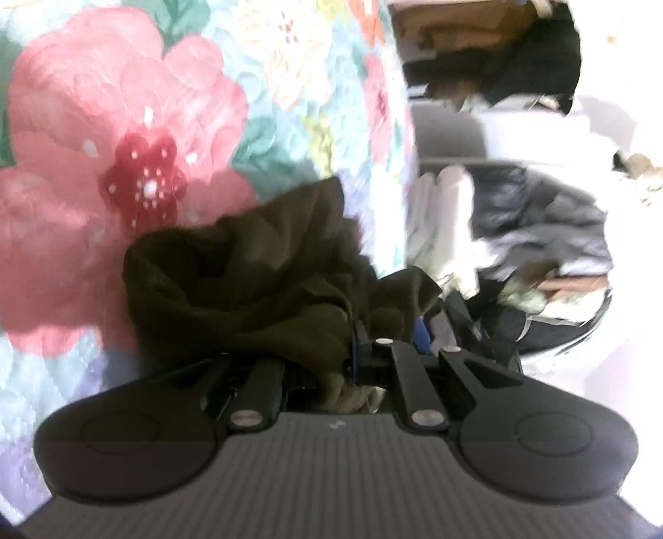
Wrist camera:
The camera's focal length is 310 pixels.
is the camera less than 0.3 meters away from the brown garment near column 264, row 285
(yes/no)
yes
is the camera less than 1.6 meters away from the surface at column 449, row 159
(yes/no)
yes
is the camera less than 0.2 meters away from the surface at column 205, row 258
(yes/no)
yes
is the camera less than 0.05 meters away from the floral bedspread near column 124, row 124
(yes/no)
no
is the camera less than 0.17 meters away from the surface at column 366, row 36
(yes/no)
no
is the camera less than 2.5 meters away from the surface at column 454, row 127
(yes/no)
yes
